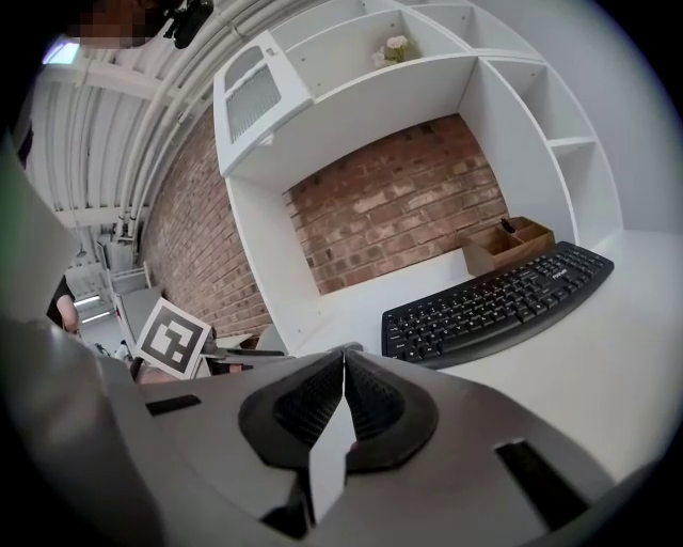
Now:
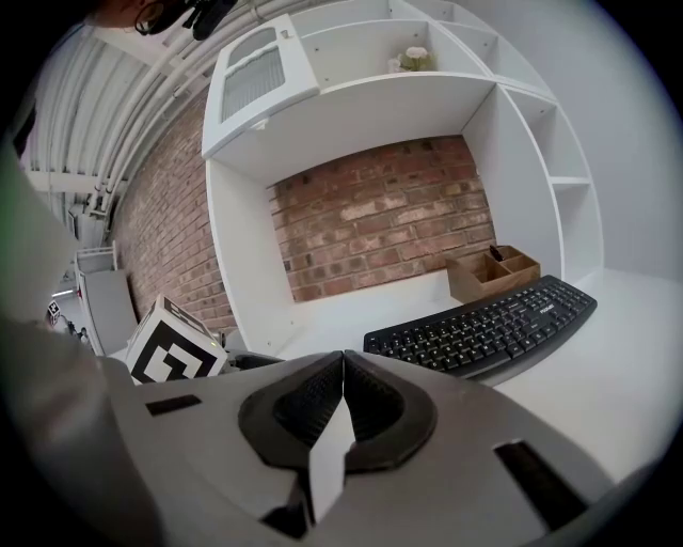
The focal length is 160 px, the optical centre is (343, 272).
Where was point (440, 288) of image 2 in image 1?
[456, 266]
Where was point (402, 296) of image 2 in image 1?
[420, 278]
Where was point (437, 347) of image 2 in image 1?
[448, 317]
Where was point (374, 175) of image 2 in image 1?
[379, 167]
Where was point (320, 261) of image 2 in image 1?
[340, 254]
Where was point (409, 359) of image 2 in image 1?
[422, 329]
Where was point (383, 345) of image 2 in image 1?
[399, 320]
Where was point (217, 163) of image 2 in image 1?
[235, 180]
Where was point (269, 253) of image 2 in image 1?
[292, 252]
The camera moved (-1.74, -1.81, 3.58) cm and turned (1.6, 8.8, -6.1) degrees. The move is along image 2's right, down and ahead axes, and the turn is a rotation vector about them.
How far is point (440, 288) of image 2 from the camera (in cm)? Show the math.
In image 1: (456, 266)
Lens distortion: too large to triangulate
Depth ≈ 44.1 cm
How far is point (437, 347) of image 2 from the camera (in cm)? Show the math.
In image 1: (448, 317)
Lens distortion: too large to triangulate
Depth ≈ 20.4 cm
